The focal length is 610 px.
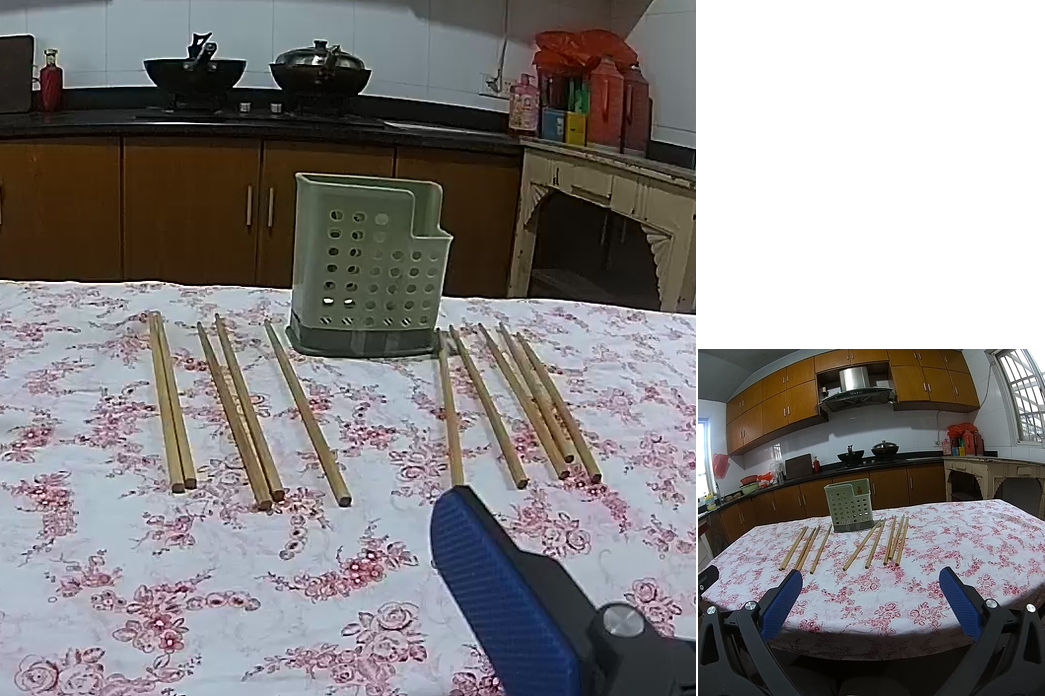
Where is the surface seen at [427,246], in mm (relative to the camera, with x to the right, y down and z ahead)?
(69, -83, 504)

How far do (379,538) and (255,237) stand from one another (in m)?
1.44

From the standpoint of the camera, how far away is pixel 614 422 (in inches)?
18.30

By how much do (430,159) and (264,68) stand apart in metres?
0.76

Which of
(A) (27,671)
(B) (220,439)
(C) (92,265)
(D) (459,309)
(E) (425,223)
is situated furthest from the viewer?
(C) (92,265)

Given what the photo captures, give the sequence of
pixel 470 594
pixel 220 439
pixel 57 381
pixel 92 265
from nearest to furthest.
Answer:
1. pixel 470 594
2. pixel 220 439
3. pixel 57 381
4. pixel 92 265

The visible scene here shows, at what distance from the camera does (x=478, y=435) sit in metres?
0.42

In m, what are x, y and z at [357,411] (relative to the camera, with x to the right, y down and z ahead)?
(0.007, 0.044, 0.434)

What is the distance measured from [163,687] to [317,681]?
0.06 meters

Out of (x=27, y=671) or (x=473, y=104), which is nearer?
(x=27, y=671)

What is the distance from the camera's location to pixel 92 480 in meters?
0.31

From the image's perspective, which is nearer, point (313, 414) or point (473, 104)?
point (313, 414)

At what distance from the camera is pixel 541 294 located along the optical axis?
163.8 centimetres

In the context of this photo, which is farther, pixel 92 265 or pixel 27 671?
pixel 92 265

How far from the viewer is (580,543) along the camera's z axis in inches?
12.65

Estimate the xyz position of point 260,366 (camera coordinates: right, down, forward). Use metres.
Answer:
(-0.069, 0.014, 0.480)

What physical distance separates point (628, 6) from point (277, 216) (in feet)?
6.00

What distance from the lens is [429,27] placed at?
2.08 meters

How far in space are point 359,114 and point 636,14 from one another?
1.31 meters

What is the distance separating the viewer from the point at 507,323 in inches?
25.94

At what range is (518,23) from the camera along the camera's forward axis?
2137mm

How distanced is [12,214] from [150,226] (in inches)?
15.78

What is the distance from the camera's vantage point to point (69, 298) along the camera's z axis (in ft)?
1.85
